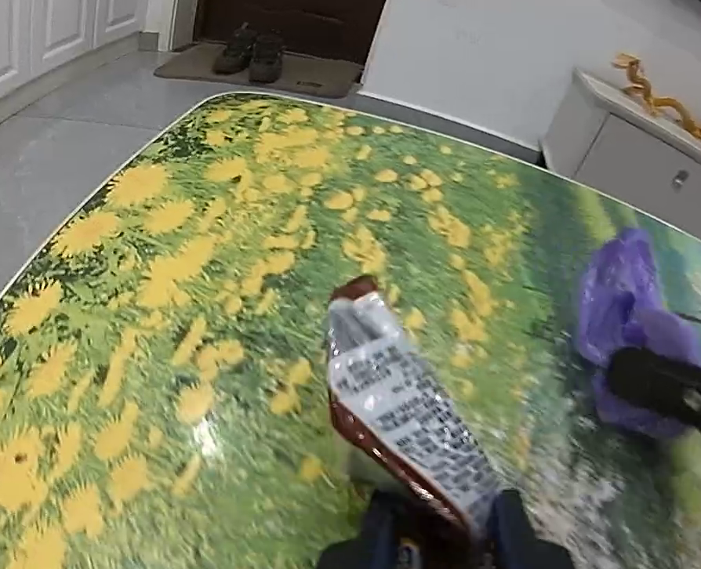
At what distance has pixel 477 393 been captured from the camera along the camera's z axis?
166mm

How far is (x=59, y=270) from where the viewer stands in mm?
180

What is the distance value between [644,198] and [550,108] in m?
0.422

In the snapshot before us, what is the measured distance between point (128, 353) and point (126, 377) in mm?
10

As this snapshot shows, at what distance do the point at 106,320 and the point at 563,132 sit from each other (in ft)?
4.456

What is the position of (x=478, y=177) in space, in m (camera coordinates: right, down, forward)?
(0.080, -0.071, 0.300)

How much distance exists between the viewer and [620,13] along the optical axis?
1.102 metres

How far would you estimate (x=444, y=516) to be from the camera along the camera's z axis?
0.096 metres

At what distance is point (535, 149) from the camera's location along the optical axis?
1.451 metres

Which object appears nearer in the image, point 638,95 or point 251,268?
point 251,268

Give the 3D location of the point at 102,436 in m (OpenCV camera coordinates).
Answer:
(-0.079, 0.042, 0.130)

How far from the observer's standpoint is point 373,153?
0.294 meters

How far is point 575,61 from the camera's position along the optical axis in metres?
1.244

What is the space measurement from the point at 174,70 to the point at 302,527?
1.961 metres

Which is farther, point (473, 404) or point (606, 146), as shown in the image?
point (606, 146)

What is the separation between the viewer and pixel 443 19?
129.4 cm

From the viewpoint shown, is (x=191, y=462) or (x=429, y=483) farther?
(x=191, y=462)
